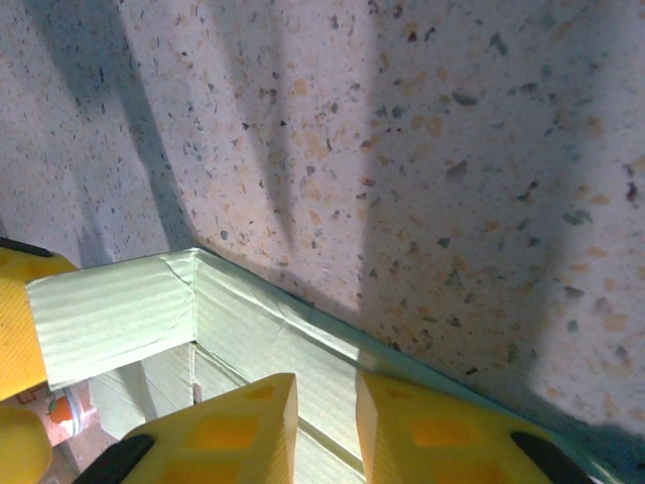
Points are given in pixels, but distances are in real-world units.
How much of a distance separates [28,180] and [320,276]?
0.219m

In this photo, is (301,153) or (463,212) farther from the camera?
(301,153)

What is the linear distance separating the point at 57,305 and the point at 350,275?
0.256 feet

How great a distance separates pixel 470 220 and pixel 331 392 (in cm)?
5.7

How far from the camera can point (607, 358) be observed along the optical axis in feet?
0.197

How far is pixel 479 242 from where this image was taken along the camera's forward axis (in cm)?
6.8

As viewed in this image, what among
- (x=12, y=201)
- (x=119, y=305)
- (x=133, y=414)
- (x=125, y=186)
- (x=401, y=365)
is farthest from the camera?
(x=12, y=201)

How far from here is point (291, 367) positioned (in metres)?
0.108

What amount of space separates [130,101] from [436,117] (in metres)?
0.109

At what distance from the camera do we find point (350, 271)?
0.089 metres

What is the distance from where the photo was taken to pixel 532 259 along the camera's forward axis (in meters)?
0.064

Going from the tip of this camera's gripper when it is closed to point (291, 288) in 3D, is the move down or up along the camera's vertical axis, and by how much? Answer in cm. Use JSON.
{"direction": "up", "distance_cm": 2.3}

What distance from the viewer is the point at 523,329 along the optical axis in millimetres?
67

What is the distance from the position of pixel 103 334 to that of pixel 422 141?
0.332 feet

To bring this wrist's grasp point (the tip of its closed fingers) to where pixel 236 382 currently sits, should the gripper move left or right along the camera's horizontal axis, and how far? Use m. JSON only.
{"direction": "left", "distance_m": 0.030}

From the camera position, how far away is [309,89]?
0.084 metres

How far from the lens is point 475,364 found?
0.245 feet

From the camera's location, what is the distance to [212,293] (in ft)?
0.403

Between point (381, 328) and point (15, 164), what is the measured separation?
0.256 meters

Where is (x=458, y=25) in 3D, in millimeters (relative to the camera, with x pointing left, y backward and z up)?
(-21, -62, 35)

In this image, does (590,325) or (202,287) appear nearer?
(590,325)

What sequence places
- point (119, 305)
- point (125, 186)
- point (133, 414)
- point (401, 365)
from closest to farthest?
point (401, 365)
point (119, 305)
point (125, 186)
point (133, 414)

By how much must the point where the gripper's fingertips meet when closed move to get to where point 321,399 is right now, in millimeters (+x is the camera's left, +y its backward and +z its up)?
(2, -10, -6)

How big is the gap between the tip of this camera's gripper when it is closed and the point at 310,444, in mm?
29

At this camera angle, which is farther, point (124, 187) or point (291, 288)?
point (124, 187)

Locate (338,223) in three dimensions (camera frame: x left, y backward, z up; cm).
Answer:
(-0.3, -8.7, 0.5)

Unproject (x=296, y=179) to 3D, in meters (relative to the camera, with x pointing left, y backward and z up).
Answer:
(0.006, -0.092, 0.015)
